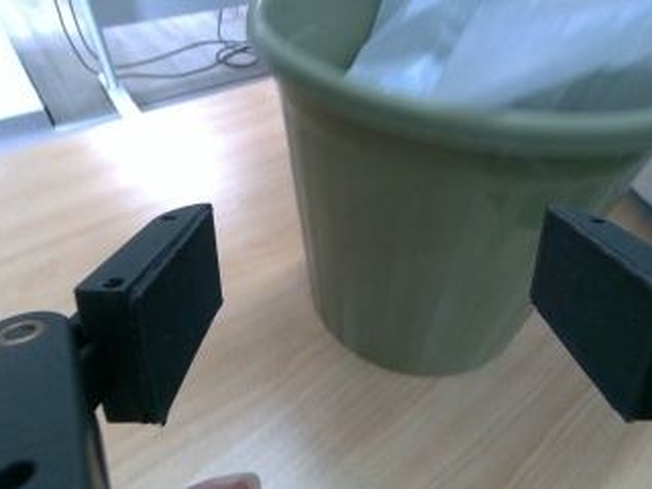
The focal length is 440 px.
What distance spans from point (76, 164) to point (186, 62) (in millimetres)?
1861

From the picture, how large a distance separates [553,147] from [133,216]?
35.3 centimetres

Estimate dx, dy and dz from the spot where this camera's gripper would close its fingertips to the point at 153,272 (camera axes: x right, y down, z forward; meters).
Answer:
(-0.041, 0.009, -0.029)

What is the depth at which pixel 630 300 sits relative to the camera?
75mm

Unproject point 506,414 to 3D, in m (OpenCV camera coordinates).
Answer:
(0.113, 0.107, 0.269)

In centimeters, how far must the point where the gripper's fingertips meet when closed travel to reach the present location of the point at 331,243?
12.5

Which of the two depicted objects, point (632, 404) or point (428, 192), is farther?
point (428, 192)

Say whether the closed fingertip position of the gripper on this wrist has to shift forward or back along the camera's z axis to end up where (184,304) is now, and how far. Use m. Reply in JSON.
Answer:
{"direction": "back", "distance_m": 0.020}

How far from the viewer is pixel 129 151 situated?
0.47 m

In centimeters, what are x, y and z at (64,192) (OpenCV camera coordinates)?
(-24.0, -4.8, 42.0)

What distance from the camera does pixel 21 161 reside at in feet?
1.49

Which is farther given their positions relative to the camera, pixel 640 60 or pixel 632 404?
pixel 640 60

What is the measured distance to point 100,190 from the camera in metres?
0.42

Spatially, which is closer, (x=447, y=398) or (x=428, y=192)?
(x=428, y=192)

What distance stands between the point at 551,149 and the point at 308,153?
101 mm

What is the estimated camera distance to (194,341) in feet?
0.30

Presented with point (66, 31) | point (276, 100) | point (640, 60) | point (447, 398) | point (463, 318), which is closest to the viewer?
point (640, 60)

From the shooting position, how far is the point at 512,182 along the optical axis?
160 millimetres

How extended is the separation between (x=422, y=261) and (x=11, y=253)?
1.103 feet

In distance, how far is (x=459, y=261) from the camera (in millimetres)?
200

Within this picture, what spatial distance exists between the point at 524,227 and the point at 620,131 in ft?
0.18

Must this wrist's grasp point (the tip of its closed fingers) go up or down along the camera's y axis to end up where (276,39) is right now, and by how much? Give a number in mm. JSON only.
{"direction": "up", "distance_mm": 75}

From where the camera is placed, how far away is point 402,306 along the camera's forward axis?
236mm

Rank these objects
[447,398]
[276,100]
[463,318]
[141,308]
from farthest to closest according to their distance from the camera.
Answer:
[276,100], [447,398], [463,318], [141,308]

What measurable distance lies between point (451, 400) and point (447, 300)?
3.54 inches

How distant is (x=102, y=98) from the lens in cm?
180.8

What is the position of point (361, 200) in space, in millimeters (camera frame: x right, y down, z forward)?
(16, -19, 193)
